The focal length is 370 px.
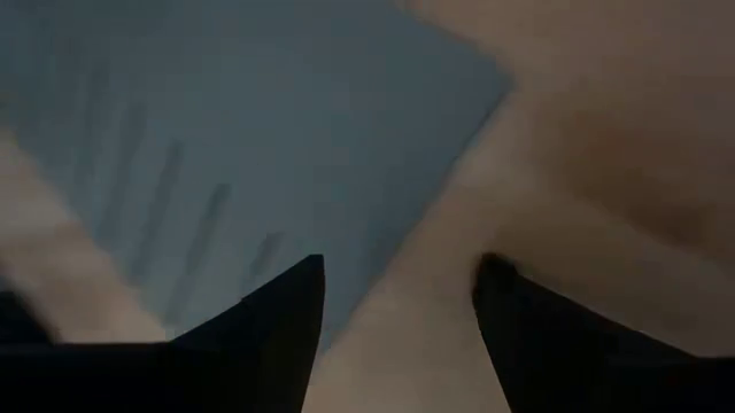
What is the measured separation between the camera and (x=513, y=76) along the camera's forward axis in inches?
3.53

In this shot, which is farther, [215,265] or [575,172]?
[215,265]

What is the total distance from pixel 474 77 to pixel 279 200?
79 mm

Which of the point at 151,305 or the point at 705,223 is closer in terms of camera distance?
the point at 705,223

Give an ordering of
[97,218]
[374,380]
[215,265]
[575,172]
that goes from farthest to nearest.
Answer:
[97,218]
[215,265]
[374,380]
[575,172]

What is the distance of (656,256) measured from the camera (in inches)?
3.27

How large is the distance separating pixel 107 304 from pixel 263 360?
0.20 meters

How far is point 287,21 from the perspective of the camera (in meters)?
0.12

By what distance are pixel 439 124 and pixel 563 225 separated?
40 millimetres

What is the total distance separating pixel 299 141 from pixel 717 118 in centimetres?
10.8

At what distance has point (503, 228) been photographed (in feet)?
0.32

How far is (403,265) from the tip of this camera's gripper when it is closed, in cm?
0.5

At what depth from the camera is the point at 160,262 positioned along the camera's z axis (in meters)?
0.18

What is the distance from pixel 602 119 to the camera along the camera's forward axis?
0.08 m

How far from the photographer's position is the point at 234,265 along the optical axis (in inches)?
6.12

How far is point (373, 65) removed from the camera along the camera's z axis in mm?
108

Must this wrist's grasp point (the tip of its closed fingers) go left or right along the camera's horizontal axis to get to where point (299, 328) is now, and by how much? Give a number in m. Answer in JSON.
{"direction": "left", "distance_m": 0.026}

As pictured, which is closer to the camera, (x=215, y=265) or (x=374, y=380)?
(x=374, y=380)

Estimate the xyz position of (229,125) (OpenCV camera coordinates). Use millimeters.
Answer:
(-54, -32, 143)

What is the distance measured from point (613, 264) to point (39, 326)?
0.35 meters

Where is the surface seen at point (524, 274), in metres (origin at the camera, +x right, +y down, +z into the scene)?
(0.041, 0.018, 0.099)

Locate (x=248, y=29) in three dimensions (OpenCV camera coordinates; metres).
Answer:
(-0.042, -0.063, 0.130)

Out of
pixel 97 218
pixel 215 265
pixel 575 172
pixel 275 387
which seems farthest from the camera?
pixel 97 218

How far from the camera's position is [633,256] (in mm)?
86

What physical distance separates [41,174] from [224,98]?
0.17 m

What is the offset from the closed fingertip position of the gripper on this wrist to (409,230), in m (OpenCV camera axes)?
(0.001, -0.012, 0.002)

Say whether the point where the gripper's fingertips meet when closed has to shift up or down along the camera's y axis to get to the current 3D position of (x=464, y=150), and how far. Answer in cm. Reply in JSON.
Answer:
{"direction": "up", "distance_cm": 3.4}
